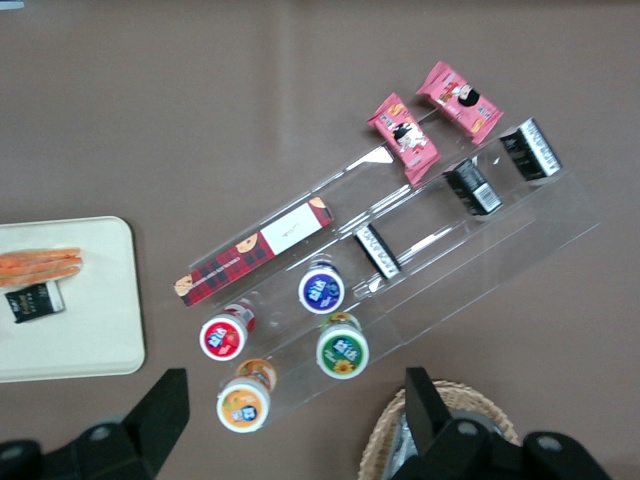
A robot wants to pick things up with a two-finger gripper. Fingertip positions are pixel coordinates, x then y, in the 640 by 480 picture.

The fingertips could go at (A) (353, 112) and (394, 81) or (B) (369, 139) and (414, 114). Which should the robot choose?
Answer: B

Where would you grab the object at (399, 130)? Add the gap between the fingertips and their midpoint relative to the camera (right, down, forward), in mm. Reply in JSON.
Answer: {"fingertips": [[381, 161], [424, 121]], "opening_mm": 88, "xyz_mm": [120, -151, 584]}

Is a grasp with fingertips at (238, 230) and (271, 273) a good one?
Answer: Yes

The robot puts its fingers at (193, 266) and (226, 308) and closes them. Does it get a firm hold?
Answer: No

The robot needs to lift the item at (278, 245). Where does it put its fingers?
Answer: [[245, 232], [267, 269]]

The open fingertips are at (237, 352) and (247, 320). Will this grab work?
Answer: No

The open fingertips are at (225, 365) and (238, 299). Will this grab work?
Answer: Yes

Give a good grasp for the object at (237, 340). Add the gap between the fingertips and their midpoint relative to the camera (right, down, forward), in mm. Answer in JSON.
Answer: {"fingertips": [[206, 310], [250, 352]], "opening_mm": 79, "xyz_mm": [-125, 118, 501]}

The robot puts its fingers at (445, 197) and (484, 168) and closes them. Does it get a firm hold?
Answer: Yes

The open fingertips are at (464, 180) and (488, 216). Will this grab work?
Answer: No

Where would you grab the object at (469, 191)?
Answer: [[455, 206], [494, 187]]

